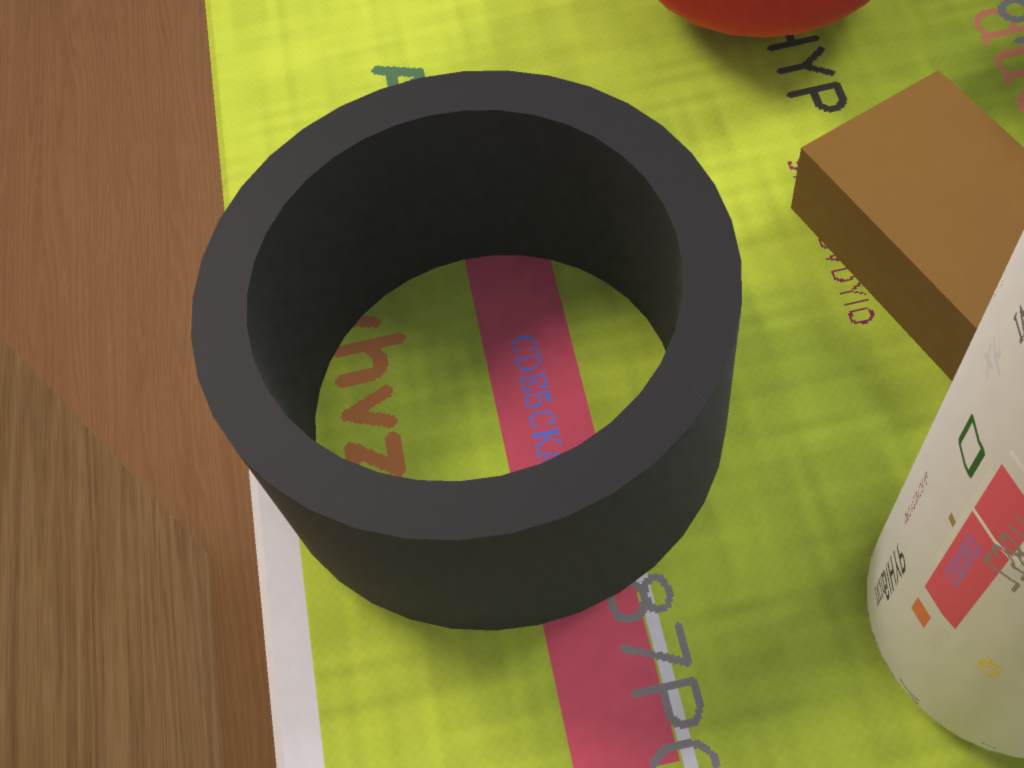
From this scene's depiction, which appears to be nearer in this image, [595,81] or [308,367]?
[308,367]

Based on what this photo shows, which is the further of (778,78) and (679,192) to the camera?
(778,78)

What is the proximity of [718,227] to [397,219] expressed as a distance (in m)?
0.073

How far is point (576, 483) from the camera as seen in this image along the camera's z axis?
183 millimetres

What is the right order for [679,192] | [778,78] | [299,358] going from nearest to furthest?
[679,192], [299,358], [778,78]

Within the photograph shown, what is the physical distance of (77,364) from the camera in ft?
4.028

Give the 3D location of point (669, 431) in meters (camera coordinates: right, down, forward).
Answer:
(0.025, 0.007, 0.185)

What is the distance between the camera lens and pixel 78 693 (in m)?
0.752

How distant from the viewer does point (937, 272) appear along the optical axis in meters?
0.225

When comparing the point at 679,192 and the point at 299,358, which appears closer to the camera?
the point at 679,192

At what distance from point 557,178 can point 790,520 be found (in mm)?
81

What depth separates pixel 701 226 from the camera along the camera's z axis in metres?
0.203

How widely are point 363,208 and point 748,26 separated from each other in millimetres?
97

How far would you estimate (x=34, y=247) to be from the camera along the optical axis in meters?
1.308

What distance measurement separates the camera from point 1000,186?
23.3 cm

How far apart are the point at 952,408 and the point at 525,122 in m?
0.102

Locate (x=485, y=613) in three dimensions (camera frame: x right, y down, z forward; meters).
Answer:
(-0.005, 0.042, 0.213)

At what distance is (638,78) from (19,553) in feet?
1.866

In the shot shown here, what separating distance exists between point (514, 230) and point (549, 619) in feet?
0.278

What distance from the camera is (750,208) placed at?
26.2 cm

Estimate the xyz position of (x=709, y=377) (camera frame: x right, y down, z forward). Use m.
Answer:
(0.032, -0.001, 0.189)

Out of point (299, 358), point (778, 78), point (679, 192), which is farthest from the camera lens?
point (778, 78)

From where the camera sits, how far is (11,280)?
1.289m
